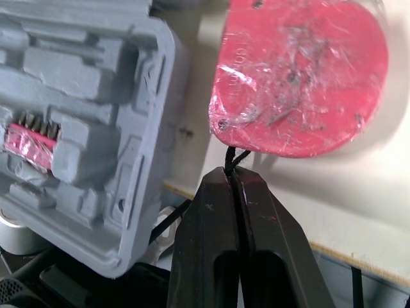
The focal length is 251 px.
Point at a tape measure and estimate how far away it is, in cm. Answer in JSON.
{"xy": [301, 84], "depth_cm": 8.3}
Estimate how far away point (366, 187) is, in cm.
9.4
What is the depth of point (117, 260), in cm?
12.1
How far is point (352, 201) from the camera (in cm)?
9.6
